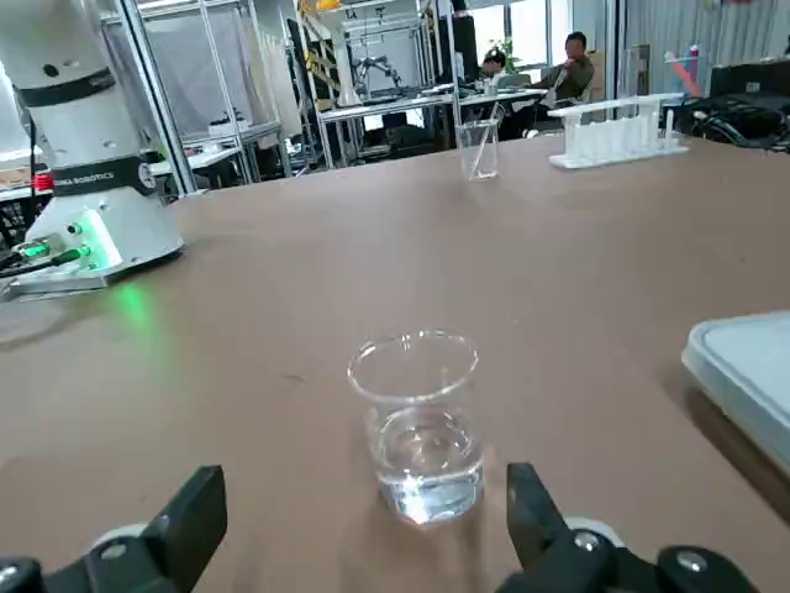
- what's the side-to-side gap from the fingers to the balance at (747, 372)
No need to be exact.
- right by 0.17m
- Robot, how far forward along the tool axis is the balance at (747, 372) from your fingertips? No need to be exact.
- around 0.07m
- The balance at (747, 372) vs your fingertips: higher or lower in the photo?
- higher
